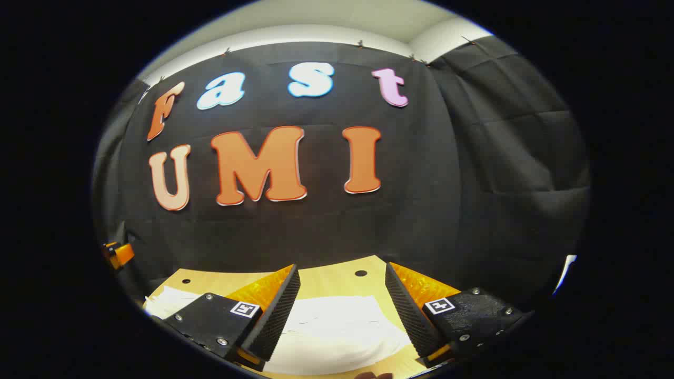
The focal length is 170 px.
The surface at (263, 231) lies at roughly 0.648 m from the camera.
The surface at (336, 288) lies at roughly 0.561 m from the camera.
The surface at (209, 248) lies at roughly 0.570 m from the camera.
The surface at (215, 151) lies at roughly 0.544 m from the camera.
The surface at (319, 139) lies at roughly 0.663 m from the camera.
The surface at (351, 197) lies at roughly 0.749 m from the camera.
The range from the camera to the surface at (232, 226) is 0.602 m.
